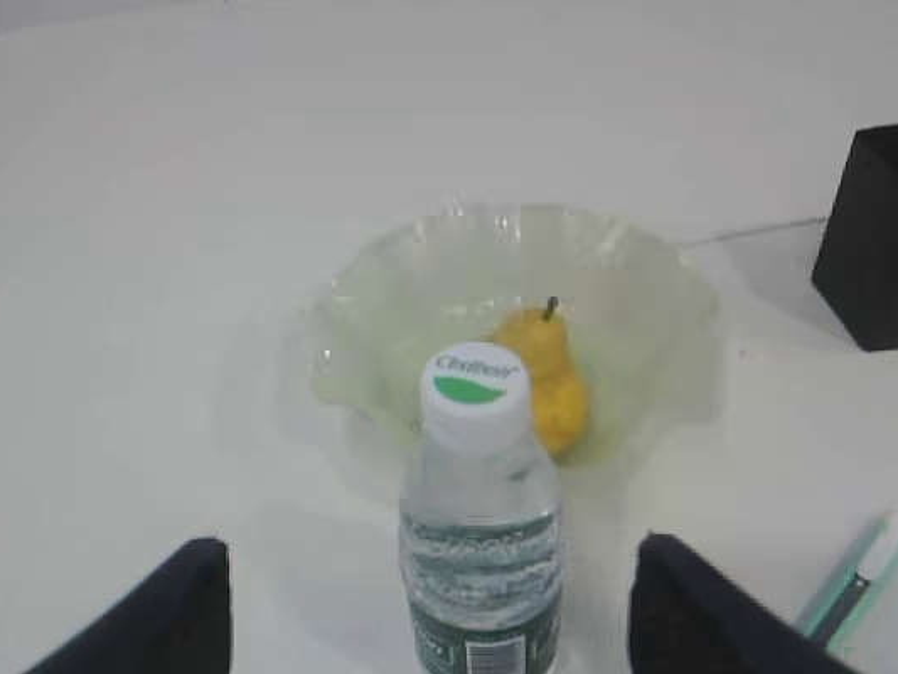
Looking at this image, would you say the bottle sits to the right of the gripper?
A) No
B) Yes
B)

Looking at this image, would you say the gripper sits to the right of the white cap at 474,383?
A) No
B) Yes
A)

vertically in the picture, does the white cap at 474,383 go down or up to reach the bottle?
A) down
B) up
A)

